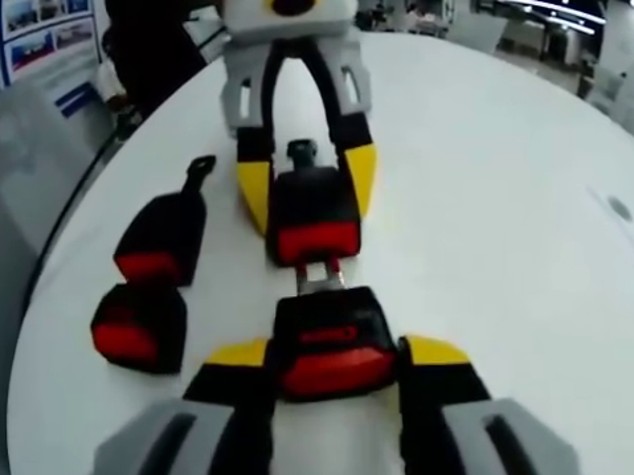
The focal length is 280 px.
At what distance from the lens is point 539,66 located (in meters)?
3.28

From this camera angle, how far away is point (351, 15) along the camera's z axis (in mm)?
119

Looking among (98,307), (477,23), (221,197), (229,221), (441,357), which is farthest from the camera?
(477,23)

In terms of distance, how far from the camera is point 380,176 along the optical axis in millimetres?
224

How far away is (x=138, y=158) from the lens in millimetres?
295

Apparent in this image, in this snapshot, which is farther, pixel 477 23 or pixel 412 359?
pixel 477 23

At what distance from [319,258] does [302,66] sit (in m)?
0.57

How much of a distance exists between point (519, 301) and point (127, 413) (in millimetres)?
229

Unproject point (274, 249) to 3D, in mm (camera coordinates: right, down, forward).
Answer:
(-24, 7, 159)

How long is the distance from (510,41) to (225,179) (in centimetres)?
644.7

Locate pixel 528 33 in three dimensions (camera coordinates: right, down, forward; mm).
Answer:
(4264, -4028, 3210)

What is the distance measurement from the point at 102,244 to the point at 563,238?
1.253ft

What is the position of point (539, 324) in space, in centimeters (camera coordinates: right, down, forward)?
(12.8, 5.4, 11.8)

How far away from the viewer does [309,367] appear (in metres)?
0.10

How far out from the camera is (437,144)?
0.26 metres

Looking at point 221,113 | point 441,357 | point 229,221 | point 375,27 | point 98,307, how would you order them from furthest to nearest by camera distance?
point 375,27, point 221,113, point 229,221, point 98,307, point 441,357

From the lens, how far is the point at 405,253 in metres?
0.17

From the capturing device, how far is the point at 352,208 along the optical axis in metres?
0.15

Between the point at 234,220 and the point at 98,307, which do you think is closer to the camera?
the point at 98,307

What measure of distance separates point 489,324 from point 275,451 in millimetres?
124

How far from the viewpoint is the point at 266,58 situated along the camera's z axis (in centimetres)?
15.1

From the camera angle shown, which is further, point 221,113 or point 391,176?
point 221,113

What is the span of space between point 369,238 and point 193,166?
0.18 meters
